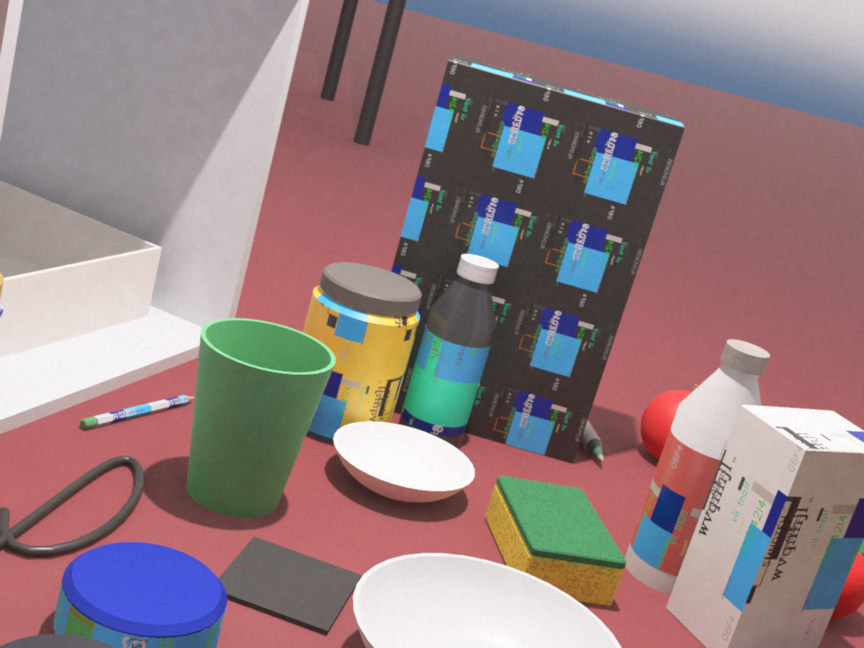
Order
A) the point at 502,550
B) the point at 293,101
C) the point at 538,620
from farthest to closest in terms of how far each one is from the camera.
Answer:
the point at 293,101
the point at 502,550
the point at 538,620

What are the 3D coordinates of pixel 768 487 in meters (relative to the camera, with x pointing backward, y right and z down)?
(-0.779, 0.209, 0.101)

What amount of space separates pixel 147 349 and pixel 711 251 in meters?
1.278

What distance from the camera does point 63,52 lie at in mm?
1086

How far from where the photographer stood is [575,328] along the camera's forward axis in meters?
1.015

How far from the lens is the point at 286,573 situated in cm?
75.7

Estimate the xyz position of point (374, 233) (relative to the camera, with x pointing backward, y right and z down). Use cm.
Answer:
(-159.1, -7.3, -11.4)

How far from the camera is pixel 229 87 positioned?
1.030 meters

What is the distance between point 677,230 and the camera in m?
2.167

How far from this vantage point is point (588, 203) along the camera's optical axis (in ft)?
3.230

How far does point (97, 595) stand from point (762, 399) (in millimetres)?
911

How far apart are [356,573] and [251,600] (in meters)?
0.082

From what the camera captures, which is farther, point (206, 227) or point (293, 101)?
point (293, 101)

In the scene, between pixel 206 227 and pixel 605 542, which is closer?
pixel 605 542

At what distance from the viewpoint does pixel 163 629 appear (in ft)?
2.027

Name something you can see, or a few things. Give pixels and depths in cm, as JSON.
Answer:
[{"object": "pencil", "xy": [134, 412], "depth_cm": 90.4}, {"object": "bowl", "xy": [402, 461], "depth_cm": 94.9}]

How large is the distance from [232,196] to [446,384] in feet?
0.805

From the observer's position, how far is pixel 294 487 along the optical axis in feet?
2.864
